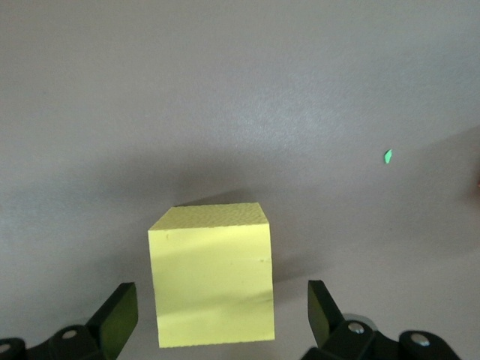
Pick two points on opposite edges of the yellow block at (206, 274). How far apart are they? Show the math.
True size ≈ 5.3 cm
Edge pixels: (153, 278), (271, 270)
Size in pixels = √((271 - 153)² + (278 - 270)²) = 118 px
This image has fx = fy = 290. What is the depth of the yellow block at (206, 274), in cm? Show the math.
Distance from the camera = focal length · true size / size in pixels = 290 · 5.3 / 118 = 13.0 cm
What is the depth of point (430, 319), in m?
0.213
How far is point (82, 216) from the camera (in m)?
0.192
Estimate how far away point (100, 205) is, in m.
0.192
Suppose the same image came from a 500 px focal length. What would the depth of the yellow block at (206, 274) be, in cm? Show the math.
Distance from the camera = focal length · true size / size in pixels = 500 · 5.3 / 118 = 22.5 cm
